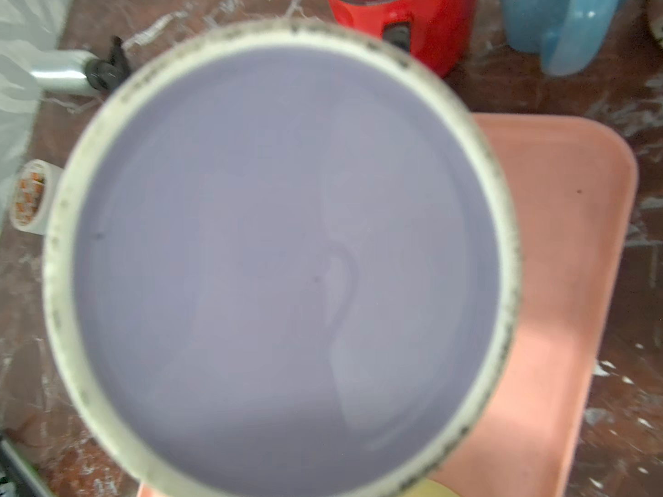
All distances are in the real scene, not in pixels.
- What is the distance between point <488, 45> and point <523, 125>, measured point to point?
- 6.7 centimetres
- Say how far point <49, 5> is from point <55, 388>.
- 59.6 centimetres
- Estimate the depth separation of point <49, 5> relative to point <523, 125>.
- 27.3 centimetres
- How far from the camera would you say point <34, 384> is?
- 33.8 centimetres
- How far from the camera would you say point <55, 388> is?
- 32.5 centimetres
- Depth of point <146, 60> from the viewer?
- 36.3 centimetres
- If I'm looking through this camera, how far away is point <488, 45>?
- 23.8 centimetres
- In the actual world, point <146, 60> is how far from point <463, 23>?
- 35.7 centimetres
